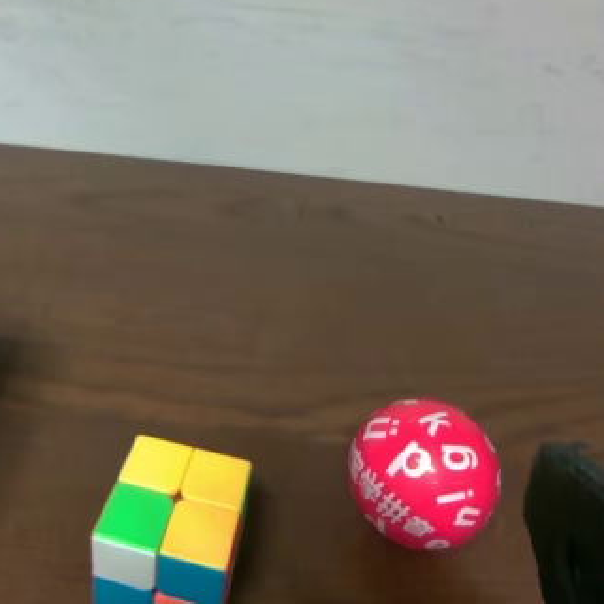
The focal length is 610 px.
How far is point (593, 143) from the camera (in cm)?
58.7
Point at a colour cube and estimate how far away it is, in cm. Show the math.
Position in the image: (166, 535)
Edges: (102, 515), (237, 543)
Size in the image = sqrt((237 - 102)^2 + (543 - 515)^2) = 138 px
Real size ≈ 4.9 cm
Distance = focal length * real size / size in the image = 610 * 4.9 / 138 = 21.7 cm
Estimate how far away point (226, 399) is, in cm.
34.2
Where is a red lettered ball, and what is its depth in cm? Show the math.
Position in the image: (426, 475)
Edges: (350, 474), (499, 474)
Size in the image = 499 - 350 = 149 px
Real size ≈ 5.9 cm
Distance = focal length * real size / size in the image = 610 * 5.9 / 149 = 24.2 cm
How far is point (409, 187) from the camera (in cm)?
61.4
